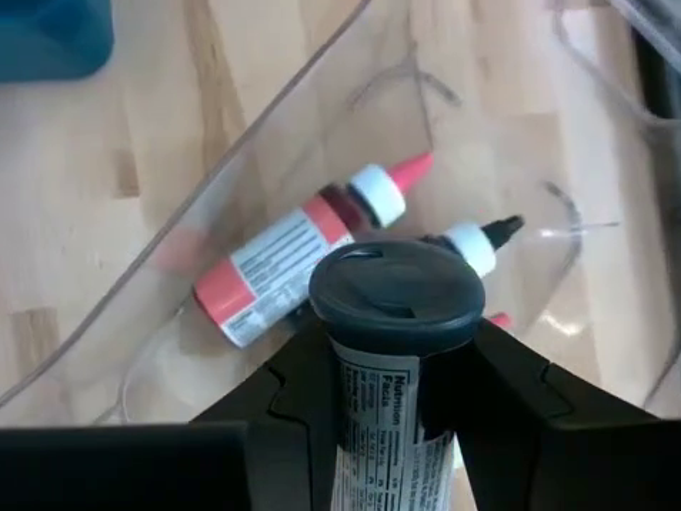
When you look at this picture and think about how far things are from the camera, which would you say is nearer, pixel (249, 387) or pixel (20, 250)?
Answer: Pixel (249, 387) is closer.
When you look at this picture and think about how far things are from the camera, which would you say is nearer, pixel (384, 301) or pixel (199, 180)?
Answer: Pixel (384, 301) is closer.
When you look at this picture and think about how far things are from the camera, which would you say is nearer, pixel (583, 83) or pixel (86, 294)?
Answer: Pixel (86, 294) is closer.
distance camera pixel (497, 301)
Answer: It's roughly 24.2 cm from the lens.
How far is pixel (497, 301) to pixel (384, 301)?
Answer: Looks like 17.8 cm.
